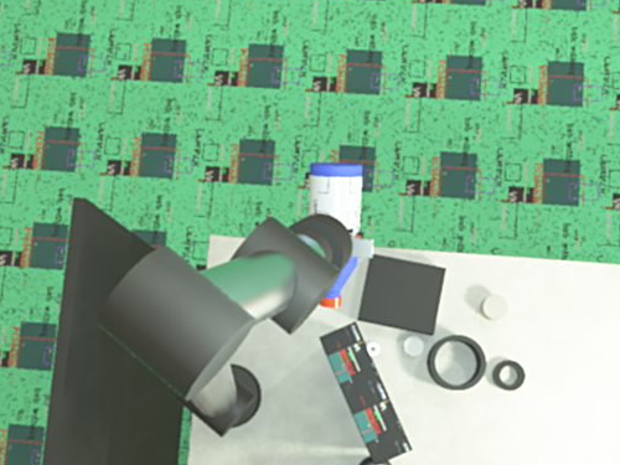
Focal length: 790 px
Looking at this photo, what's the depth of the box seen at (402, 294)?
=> Approximately 4.5 feet.
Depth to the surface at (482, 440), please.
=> About 4.4 feet.
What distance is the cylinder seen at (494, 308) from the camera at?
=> 4.4 feet or so.
